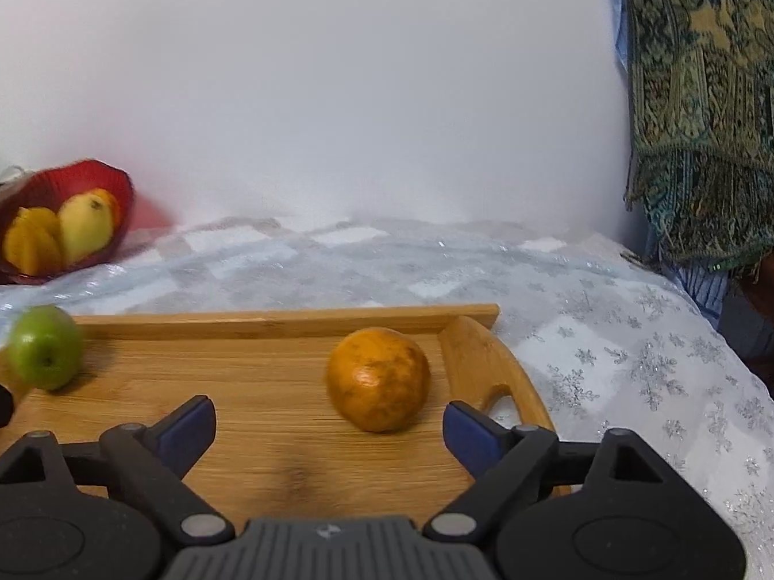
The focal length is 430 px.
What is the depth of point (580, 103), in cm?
48.1
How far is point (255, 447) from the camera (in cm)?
21.7
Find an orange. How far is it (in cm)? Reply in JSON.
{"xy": [378, 375], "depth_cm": 19.7}
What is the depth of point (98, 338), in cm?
30.8
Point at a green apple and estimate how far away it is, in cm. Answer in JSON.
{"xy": [46, 341], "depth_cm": 23.8}
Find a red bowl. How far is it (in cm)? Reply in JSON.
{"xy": [46, 188], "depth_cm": 52.9}
